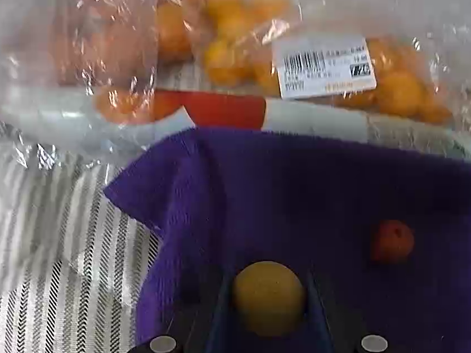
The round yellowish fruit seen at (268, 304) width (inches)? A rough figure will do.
1in, roughly.
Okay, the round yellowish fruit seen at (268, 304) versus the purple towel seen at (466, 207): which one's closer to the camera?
I'd say the round yellowish fruit.
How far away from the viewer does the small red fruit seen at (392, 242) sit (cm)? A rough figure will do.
It's roughly 15cm from the lens.
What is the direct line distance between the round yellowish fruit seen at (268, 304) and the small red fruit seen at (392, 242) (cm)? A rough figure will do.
I get 7cm.
